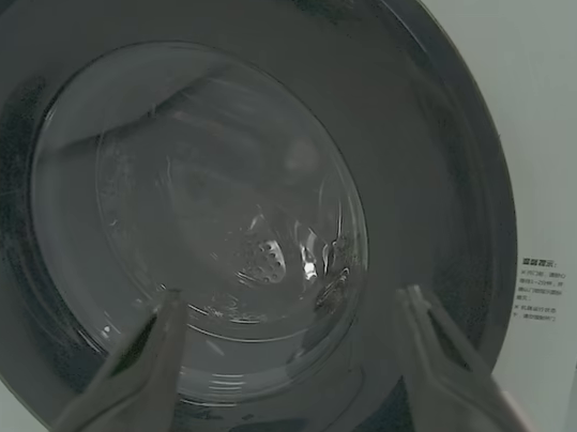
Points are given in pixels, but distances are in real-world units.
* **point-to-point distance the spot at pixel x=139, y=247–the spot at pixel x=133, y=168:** 0.077 meters
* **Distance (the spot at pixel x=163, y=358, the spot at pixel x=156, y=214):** 0.399 meters
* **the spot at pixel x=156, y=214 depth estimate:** 0.475 meters
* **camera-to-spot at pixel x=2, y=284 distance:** 0.480 meters
